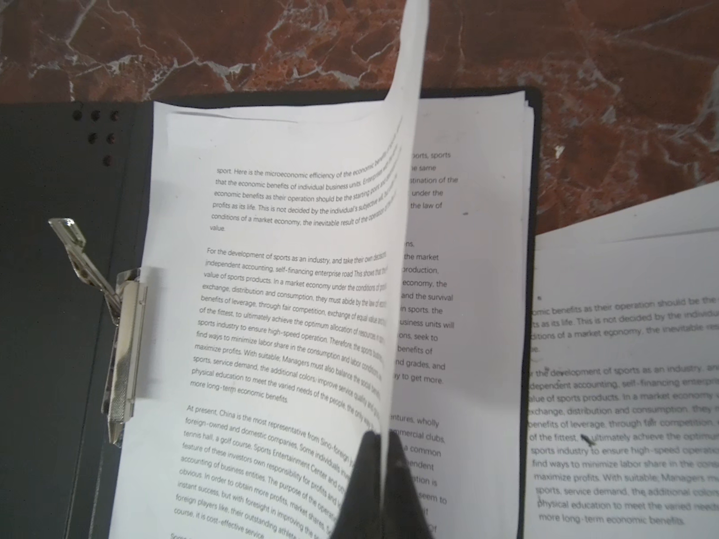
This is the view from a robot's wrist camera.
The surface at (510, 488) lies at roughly 139 millimetres from the camera.
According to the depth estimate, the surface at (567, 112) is 153 millimetres from the camera.
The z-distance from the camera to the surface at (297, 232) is 175 millimetres.
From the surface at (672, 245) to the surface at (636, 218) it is 19 millimetres.
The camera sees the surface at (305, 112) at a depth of 183 millimetres.
